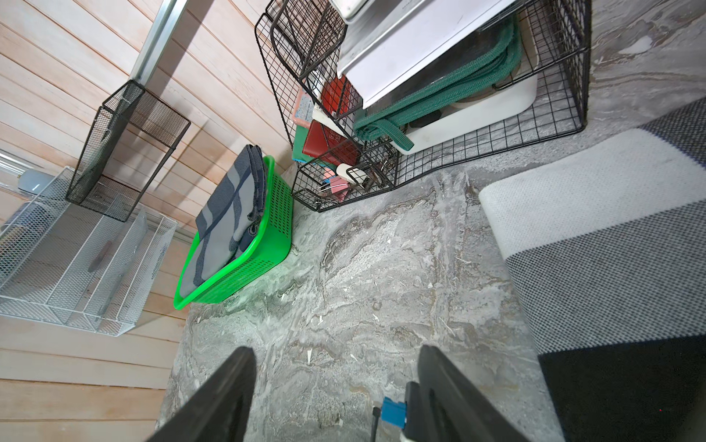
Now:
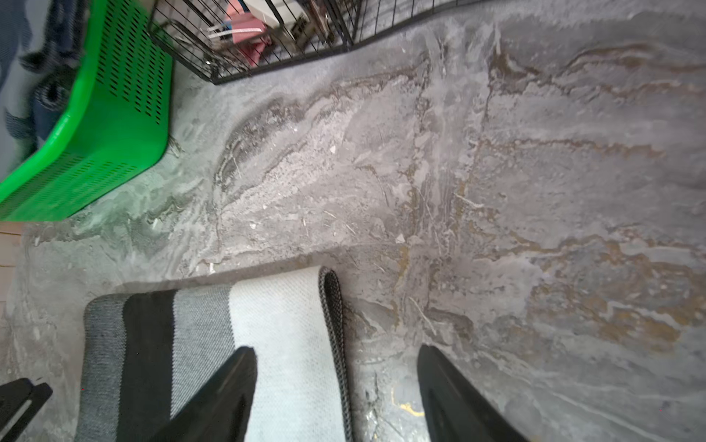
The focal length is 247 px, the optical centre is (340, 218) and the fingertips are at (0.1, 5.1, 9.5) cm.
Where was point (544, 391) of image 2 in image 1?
[514, 357]
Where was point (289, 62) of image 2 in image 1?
[361, 197]
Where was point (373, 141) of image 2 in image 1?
[410, 234]
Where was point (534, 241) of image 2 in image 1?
[498, 277]
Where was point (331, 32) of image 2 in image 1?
[382, 182]
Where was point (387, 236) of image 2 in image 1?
[423, 285]
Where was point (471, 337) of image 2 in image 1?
[473, 334]
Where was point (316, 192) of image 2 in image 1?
[381, 265]
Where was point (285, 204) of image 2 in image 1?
[363, 274]
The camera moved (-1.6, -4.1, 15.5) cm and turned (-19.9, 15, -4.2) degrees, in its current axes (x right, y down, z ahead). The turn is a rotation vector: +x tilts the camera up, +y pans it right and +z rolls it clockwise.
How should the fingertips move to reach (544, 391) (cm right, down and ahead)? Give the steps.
Same point in image 1: (514, 357)
Lens distortion: small
Corrected for the turn = (514, 357) rotated by (19.9, -15, 4.2) degrees = (412, 257)
Parallax in y = 257 - 391 = -134 px
Pixels from centre = 257 - 218 = 39 px
Depth = (focal length * move down - pixels from centre * move ahead) / parallax = (247 * (-4.1) - 39 * 15.5) / (-134) = (-1012.7 - 604.5) / (-134) = -1617.2 / (-134) = 12.1 cm
Right of the camera: about 10.0 cm
Down from the camera: about 8.0 cm
From the fingertips = (right, down, depth) - fingertips = (10.0, 8.0, 12.1) - (0.1, 5.1, 9.5) = (9.9, 2.9, 2.6) cm
Between the fingers? no
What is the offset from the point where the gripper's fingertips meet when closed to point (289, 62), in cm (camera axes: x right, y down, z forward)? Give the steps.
Same point in image 1: (361, 197)
Lens distortion: small, but non-square pixels can throw off triangulation
Depth by eye: about 23.9 cm
Right of the camera: about -4.9 cm
Down from the camera: about -14.1 cm
From the fingertips = (right, down, depth) - fingertips = (-4.9, -14.1, 23.9) - (0.1, 5.1, 9.5) = (-5.0, -19.2, 14.4) cm
Between the fingers? no
